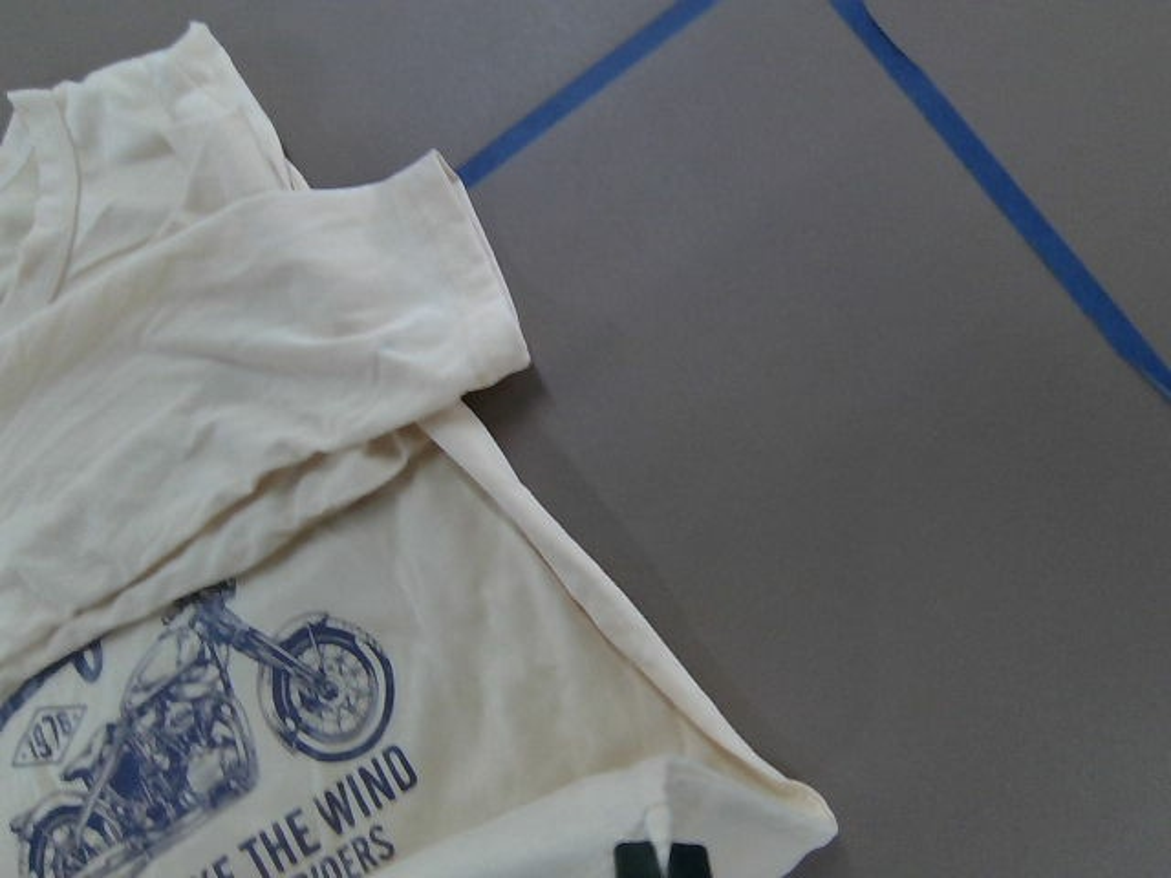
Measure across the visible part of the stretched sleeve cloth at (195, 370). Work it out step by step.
Actual size ≈ 13.1 cm
Edge pixels: (135, 252), (282, 539)
Apparent size = √((282 − 135)² + (539 − 252)²) = 322 px
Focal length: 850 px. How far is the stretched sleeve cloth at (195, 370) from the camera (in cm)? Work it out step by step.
Distance from the camera = focal length × actual size / apparent size = 850 × 13.1 / 322 = 34.6 cm
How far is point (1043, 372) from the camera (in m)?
0.289
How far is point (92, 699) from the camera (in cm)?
32.9
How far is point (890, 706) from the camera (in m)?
0.286
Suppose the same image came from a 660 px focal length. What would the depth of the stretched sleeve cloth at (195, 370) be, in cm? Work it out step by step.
Distance from the camera = focal length × actual size / apparent size = 660 × 13.1 / 322 = 26.9 cm
